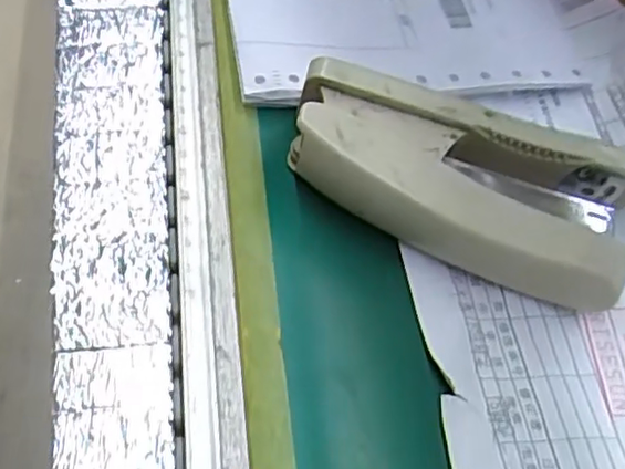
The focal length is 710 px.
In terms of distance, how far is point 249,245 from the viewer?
0.776 feet

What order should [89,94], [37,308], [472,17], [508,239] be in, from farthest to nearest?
1. [89,94]
2. [37,308]
3. [472,17]
4. [508,239]

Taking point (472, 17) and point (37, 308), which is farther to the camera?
point (37, 308)

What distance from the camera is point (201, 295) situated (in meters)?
0.23

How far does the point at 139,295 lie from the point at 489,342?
0.17 metres

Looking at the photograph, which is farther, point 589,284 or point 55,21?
point 55,21

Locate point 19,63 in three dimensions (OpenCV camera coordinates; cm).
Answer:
(-17.9, -10.4, 42.1)

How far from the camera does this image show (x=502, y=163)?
0.25m

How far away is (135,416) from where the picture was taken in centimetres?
31.0

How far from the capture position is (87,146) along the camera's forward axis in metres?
0.39

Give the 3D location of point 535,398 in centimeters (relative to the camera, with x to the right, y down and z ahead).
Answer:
(6.8, 5.1, 22.8)

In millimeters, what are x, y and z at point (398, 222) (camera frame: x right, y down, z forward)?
(28, -4, 242)

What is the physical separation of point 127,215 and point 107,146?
0.05m

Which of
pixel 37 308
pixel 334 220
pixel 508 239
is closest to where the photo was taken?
pixel 508 239

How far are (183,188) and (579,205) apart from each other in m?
0.13

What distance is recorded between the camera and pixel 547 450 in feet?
0.72

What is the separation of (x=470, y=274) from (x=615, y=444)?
2.61 inches

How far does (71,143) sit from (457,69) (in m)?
0.21

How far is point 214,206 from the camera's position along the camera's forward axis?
0.812 feet

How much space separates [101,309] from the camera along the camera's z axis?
0.34 m

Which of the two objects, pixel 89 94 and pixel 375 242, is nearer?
pixel 375 242

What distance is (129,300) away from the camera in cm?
33.8

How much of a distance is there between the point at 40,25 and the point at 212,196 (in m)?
0.25
